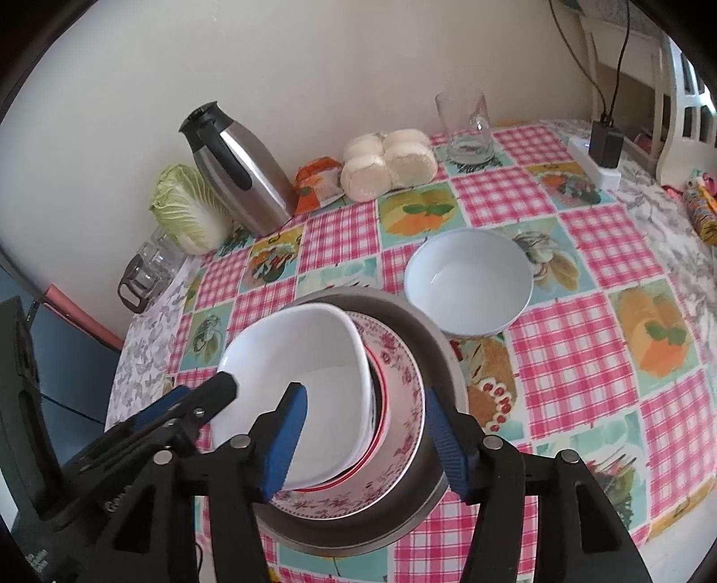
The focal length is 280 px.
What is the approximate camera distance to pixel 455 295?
0.818 ft

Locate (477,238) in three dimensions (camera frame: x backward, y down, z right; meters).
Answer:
(-0.245, -0.075, 0.111)

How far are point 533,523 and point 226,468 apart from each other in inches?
9.18

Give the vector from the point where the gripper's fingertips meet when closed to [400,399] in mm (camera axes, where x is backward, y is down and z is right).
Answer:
(-82, 30, 28)

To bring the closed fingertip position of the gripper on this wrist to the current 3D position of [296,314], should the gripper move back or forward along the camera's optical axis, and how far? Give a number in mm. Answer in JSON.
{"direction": "forward", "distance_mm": 42}

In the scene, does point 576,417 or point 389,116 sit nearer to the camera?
point 576,417

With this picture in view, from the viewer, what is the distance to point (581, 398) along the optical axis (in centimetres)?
17.9

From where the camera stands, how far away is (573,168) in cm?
29.9

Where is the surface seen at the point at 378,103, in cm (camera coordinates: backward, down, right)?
(-43.4, -42.7, 3.1)

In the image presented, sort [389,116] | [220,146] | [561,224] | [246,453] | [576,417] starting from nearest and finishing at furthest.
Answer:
[246,453] < [576,417] < [561,224] < [220,146] < [389,116]

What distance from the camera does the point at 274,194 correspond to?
43.5 centimetres

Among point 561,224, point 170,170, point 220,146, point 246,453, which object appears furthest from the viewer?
point 170,170

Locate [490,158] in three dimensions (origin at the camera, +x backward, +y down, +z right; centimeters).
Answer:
(-37.0, -26.2, 21.1)

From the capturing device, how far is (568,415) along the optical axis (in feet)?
0.585

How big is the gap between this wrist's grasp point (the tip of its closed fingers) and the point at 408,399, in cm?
8.2

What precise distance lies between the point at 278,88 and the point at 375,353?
0.540 m

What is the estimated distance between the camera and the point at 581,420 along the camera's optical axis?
0.559 ft

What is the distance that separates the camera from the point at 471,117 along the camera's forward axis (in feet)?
0.981

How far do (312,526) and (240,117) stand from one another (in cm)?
67.8

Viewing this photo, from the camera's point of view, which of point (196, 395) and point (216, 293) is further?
point (216, 293)

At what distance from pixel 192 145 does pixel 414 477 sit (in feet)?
1.745

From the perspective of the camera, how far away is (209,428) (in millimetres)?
310

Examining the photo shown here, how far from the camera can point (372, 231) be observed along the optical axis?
37.0 cm

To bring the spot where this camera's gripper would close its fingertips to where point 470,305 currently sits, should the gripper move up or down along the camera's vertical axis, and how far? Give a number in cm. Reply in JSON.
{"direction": "up", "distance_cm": 4.6}

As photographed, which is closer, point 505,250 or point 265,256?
point 505,250

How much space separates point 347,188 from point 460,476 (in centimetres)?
40.3

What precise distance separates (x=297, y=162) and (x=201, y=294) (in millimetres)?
356
